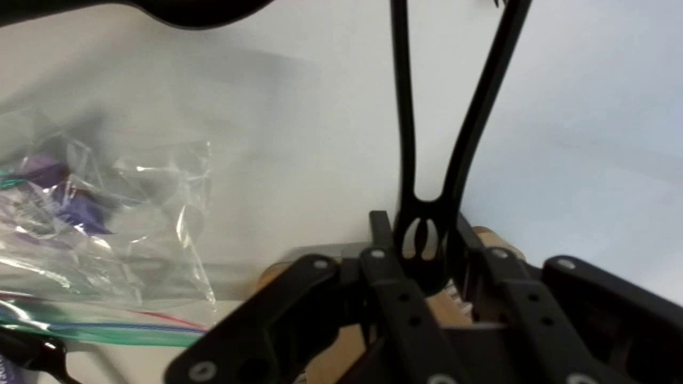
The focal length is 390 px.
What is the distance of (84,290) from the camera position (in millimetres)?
257

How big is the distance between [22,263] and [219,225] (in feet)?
0.398

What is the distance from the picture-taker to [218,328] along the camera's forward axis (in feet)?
0.302

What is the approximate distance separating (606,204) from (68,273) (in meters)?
0.409

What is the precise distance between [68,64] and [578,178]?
1.177ft

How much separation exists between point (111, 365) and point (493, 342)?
0.299 meters

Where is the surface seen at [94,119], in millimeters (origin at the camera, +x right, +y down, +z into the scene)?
(-145, -43, 227)

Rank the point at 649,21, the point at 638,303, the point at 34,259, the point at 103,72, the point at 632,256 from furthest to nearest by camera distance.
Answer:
the point at 632,256 → the point at 649,21 → the point at 34,259 → the point at 103,72 → the point at 638,303

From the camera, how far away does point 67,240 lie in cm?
23.8

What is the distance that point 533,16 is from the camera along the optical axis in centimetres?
26.2

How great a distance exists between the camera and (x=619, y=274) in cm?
36.4

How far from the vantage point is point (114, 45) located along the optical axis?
0.217 m

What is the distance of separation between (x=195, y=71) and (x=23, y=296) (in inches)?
7.19

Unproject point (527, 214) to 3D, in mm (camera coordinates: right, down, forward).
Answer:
(149, 17, 317)

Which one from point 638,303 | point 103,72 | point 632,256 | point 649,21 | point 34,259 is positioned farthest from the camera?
point 632,256

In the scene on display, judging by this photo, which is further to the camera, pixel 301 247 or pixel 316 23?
pixel 301 247

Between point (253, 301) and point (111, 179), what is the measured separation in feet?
0.601

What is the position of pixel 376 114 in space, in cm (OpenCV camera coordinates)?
(2.1, -5.3, 26.2)

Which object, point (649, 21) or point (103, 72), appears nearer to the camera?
point (103, 72)

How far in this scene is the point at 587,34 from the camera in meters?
0.274

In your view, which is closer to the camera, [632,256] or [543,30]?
[543,30]

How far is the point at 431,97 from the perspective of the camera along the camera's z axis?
0.874ft

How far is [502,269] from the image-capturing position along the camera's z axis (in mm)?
117
